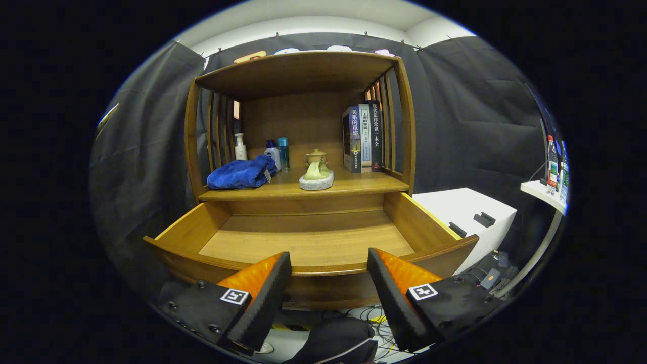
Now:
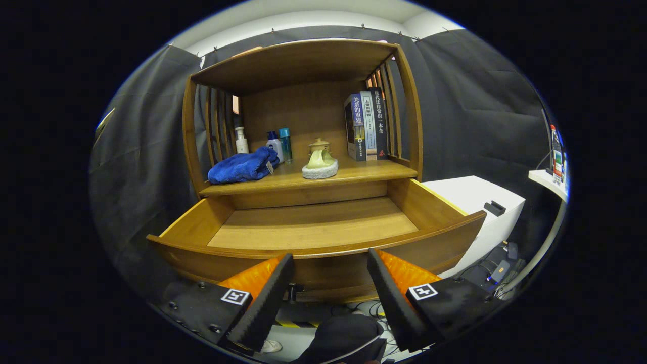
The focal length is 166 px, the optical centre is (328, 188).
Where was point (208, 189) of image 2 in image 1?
[206, 194]
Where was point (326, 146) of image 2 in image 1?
[323, 157]
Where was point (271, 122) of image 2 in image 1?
[270, 130]
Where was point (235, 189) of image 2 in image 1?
[234, 196]
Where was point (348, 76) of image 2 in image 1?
[348, 87]
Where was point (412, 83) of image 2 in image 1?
[410, 99]
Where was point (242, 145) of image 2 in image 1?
[241, 152]
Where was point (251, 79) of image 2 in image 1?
[253, 86]
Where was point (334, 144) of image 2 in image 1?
[331, 154]
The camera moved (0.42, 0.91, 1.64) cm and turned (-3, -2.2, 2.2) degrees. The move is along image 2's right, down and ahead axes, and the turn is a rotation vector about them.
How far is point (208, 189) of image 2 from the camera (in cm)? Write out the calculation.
Match in image 1: (206, 194)
Lens distortion: too large to triangulate
Depth by eye ≈ 37.4 cm
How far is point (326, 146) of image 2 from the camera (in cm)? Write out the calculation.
Match in image 1: (323, 157)
Lens distortion: too large to triangulate
Depth by eye ≈ 60.1 cm
